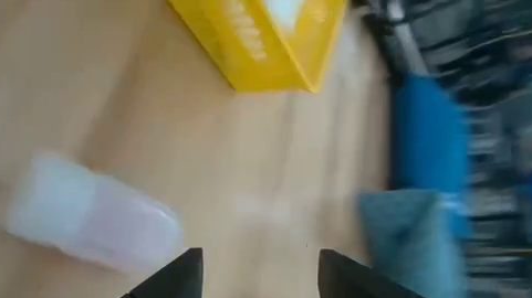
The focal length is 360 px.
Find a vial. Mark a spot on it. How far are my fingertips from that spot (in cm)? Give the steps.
Where the fingertips would meet: at (268, 261), depth ≈ 10.9 cm
Vial: at (93, 225), depth ≈ 12.8 cm
Ahead = object depth - fingertip depth = 12.8 - 10.9 = 1.9 cm
Right of the fingertips ≈ -6.1 cm
Down from the fingertips ≈ -1.0 cm
Distance = sqrt(ahead^2 + right^2 + down^2) = sqrt(1.9^2 + (-6.1)^2 + (-1.0)^2) = 6.5 cm
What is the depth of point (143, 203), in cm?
14.7
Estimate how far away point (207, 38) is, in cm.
20.9
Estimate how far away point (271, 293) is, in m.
0.249
